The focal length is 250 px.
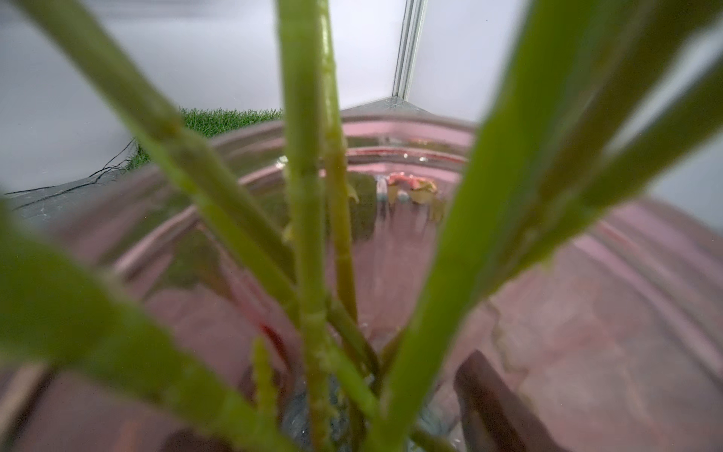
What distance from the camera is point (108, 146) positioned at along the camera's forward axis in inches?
14.80

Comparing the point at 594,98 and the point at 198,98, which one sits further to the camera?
the point at 198,98

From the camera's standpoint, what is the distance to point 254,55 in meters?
0.461

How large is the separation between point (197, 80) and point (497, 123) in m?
0.532

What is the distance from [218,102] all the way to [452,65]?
515 mm

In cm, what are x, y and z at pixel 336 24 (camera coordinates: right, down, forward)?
(-5.3, -38.6, 52.4)

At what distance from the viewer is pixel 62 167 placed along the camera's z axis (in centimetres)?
35.0

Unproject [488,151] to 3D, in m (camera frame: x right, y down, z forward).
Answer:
(0.016, -0.008, 0.031)

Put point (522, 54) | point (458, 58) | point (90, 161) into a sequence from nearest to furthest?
point (522, 54) < point (90, 161) < point (458, 58)

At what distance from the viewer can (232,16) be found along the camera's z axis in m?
0.413

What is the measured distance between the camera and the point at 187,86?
416mm

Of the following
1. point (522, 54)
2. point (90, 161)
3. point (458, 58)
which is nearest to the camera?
point (522, 54)

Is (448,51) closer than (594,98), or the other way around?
(594,98)

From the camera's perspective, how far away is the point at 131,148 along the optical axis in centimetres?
39.4

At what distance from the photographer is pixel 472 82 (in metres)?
0.582

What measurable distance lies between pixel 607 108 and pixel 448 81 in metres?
0.669

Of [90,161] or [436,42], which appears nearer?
[90,161]

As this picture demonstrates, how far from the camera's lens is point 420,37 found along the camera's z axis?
628 millimetres

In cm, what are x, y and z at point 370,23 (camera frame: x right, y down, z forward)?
(1.9, -42.1, 57.2)

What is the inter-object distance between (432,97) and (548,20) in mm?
702

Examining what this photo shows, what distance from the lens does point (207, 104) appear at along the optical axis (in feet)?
1.464

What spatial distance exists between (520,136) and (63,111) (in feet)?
1.733
